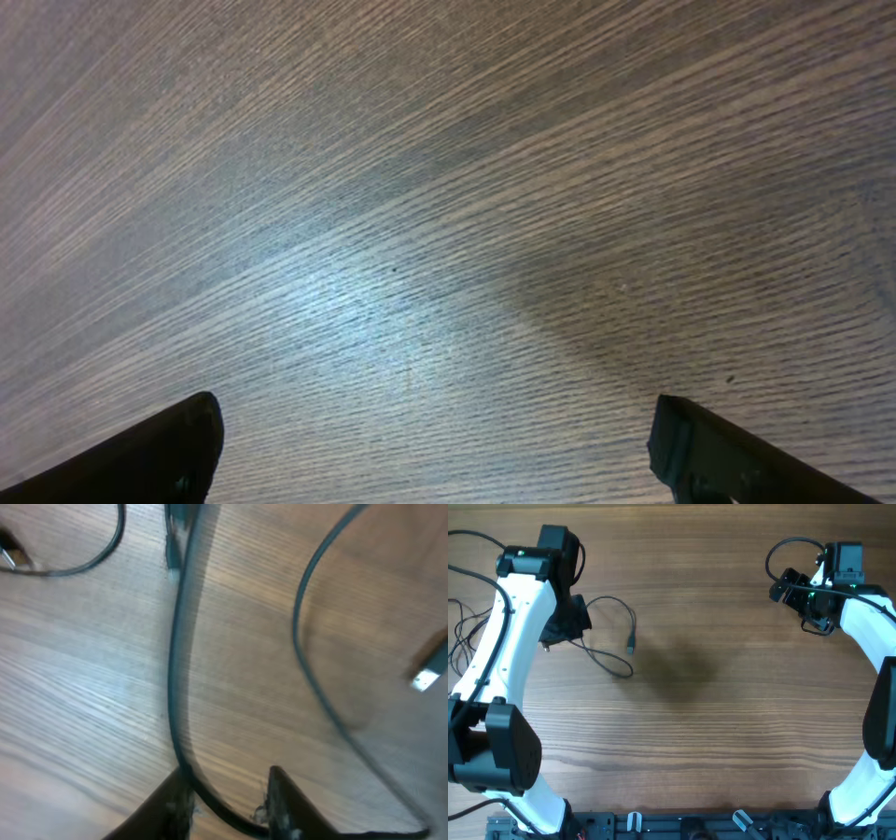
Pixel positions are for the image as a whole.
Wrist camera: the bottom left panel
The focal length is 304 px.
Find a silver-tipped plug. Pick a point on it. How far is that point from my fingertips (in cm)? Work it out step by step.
Where the fingertips would meet: pixel (231, 780), depth ≈ 9.5 cm
Silver-tipped plug: pixel (425, 678), depth ≈ 21.1 cm
Forward = object depth - fingertip depth = 21.1 - 9.5 = 11.6 cm
Right of the fingertips ≈ 13.5 cm
Down from the fingertips ≈ -3.0 cm
Total distance = sqrt(forward^2 + right^2 + down^2) = sqrt(11.6^2 + 13.5^2 + (-3.0)^2) = 18.1 cm
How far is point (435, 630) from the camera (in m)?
0.199
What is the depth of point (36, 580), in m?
0.230
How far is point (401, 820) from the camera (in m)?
0.254
